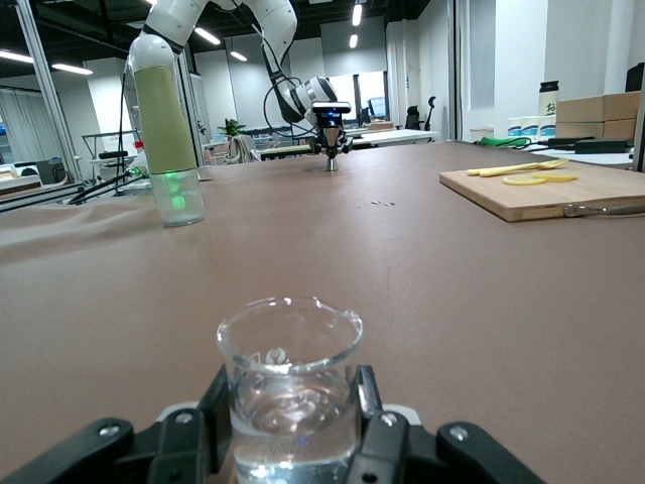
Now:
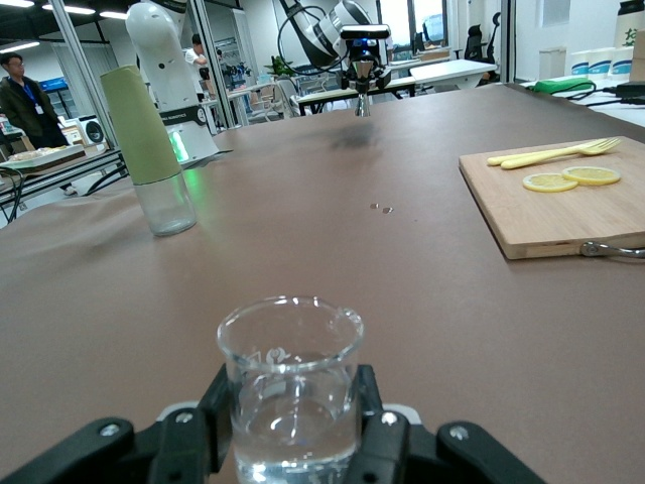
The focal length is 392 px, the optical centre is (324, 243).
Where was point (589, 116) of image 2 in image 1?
[534, 155]
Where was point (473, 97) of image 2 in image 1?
[429, 147]
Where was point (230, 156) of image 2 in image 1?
[213, 182]
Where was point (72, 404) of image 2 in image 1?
[147, 315]
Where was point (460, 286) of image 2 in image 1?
[477, 235]
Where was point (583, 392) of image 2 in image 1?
[599, 272]
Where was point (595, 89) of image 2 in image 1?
[530, 142]
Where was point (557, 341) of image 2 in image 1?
[568, 253]
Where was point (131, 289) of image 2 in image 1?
[161, 255]
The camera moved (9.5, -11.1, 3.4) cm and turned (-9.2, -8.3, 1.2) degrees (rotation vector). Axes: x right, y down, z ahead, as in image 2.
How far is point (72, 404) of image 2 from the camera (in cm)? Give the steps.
Same point in image 1: (147, 315)
Lens distortion: small
With the camera's turn undone = (147, 315) rotated by (9.2, 8.3, -1.2) degrees = (215, 252)
Shift in y = 252 - 404 = -152 px
Pixels from centre = 252 - 243 = 9 px
Depth = (focal length * move down - pixels from centre * move ahead) / shift = (392 * (-11.1) - 9 * 3.4) / (-152) = (-4351.2 - 30.6) / (-152) = -4381.8 / (-152) = 28.8 cm
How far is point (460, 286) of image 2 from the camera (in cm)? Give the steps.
Same point in image 1: (477, 235)
Lens distortion: small
With the camera's turn undone = (477, 235) rotated by (9.2, 8.3, -1.2) degrees = (550, 164)
Shift in y = 164 - 286 = -122 px
Pixels from centre = 164 - 243 = -79 px
Depth = (focal length * move down - pixels from centre * move ahead) / shift = (392 * (-11.1) - (-79) * 3.4) / (-122) = (-4351.2 - (-268.6)) / (-122) = -4082.6 / (-122) = 33.5 cm
